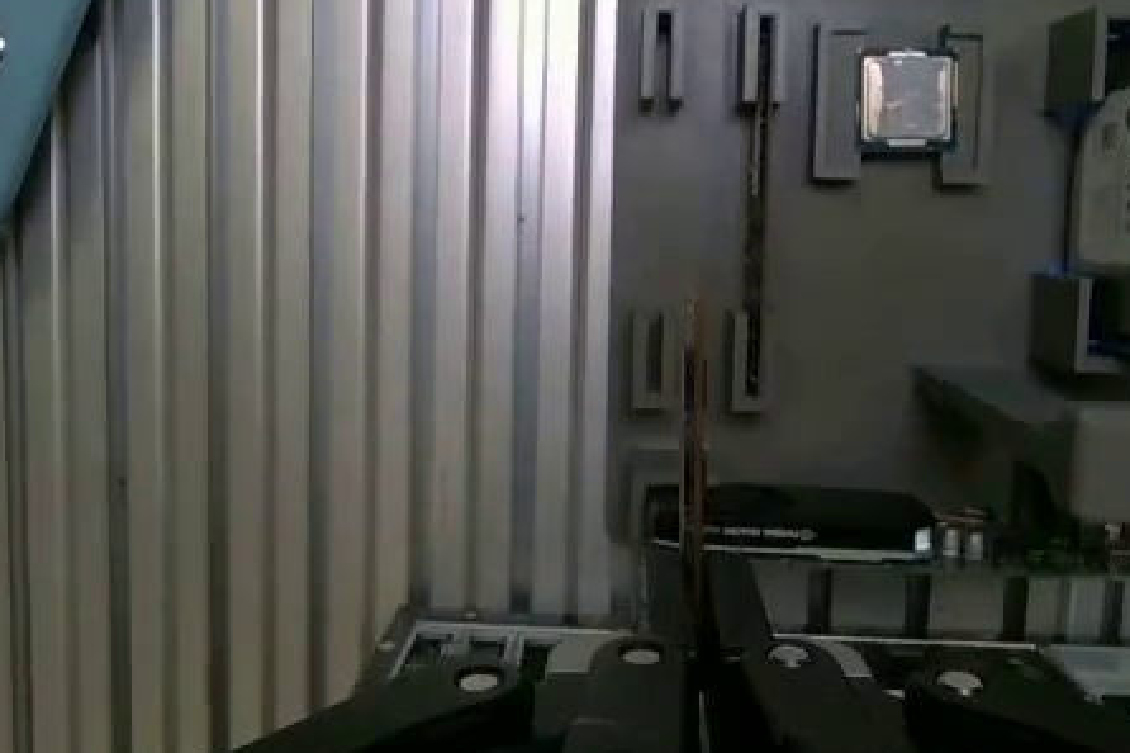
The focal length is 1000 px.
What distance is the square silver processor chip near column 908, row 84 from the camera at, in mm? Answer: approximately 356 millimeters
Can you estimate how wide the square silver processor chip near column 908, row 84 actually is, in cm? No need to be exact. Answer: approximately 3 centimeters
